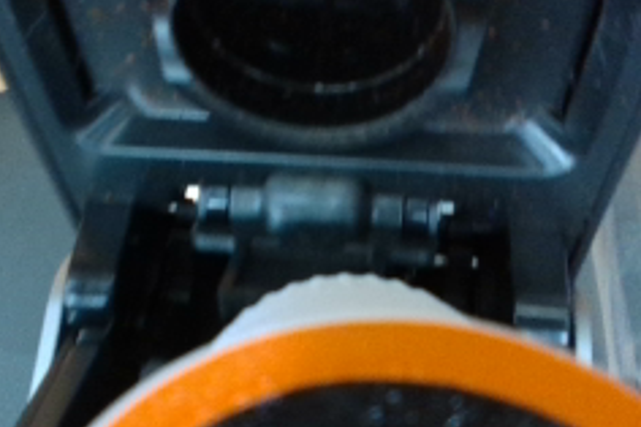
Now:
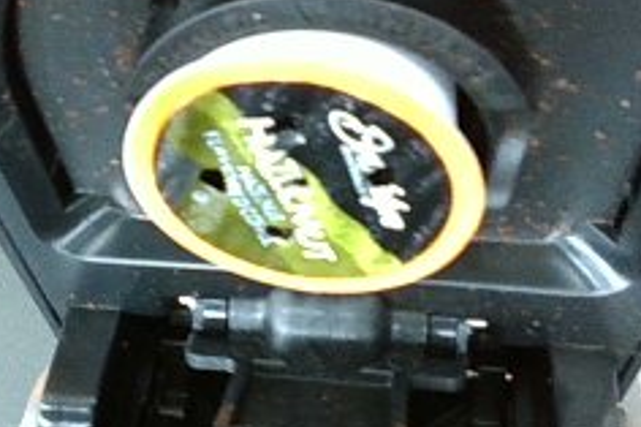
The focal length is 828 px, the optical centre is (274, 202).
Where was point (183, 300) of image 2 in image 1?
[189, 192]
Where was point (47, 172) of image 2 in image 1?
[71, 67]
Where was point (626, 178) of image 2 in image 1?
[569, 63]
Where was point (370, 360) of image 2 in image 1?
[353, 236]
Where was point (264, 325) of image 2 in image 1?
[261, 212]
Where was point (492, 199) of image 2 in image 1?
[456, 80]
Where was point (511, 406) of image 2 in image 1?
[477, 291]
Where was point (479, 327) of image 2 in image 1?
[448, 214]
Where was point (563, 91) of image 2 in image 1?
out of view
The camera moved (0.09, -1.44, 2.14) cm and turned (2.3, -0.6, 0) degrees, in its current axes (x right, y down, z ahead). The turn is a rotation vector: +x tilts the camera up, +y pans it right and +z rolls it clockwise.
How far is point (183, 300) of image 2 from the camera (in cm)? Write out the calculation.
Match in image 1: (189, 192)
Lens distortion: small
Corrected for the turn = (189, 192) rotated by (-2.3, 0.6, 0) degrees = (198, 225)
Shift in y = 225 − 300 = -75 px
Pixels from centre = 225 − 202 = 23 px
Depth = (focal length × move down − pixels from centre × move ahead) / shift = (828 × (-1.44) − 23 × 2.14) / (-75) = (-1192.32 − 49.22) / (-75) = -1241.54 / (-75) = 16.6 cm
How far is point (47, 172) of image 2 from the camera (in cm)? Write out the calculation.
Match in image 1: (71, 67)
Lens distortion: small
Corrected for the turn = (71, 67) rotated by (-2.3, 0.6, 0) degrees = (81, 101)
Shift in y = 101 − 172 = -71 px
Pixels from centre = 101 − 202 = -101 px
Depth = (focal length × move down − pixels from centre × move ahead) / shift = (828 × (-1.44) − (-101) × 2.14) / (-71) = (-1192.32 − (-216.14)) / (-71) = -976.18 / (-71) = 13.7 cm
